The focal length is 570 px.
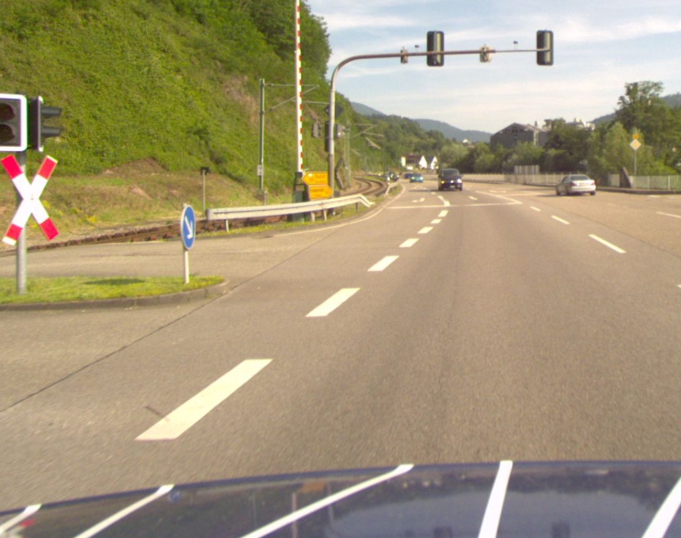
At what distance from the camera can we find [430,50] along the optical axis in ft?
66.1

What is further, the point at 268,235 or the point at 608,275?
the point at 268,235

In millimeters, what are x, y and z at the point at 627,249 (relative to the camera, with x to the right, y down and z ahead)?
(5656, -265, 10263)

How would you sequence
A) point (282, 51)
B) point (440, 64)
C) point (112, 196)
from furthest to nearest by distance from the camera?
point (282, 51), point (112, 196), point (440, 64)

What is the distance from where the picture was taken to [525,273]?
8.89 metres

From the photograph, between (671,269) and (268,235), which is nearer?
(671,269)

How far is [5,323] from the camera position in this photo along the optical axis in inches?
336

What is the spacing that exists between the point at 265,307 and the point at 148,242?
11679mm

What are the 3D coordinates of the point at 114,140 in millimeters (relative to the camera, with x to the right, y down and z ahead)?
(-11089, -6912, 33567)

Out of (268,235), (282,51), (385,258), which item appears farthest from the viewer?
(282,51)

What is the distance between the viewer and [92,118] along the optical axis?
33599mm

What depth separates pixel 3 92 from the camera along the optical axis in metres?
29.3

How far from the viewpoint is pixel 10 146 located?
28.9 metres

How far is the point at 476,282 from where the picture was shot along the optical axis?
27.8 ft

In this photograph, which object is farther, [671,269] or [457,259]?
[457,259]

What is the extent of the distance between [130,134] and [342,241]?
23073 millimetres

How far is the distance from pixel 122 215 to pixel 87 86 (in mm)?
12562

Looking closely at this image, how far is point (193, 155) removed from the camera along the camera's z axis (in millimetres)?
37940

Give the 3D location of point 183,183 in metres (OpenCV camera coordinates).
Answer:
(-7.63, -4.66, 33.09)

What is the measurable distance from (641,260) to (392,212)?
16540mm

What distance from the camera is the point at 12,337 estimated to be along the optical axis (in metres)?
7.93

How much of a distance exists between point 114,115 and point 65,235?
1457 cm

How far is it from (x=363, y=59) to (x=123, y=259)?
1100 cm
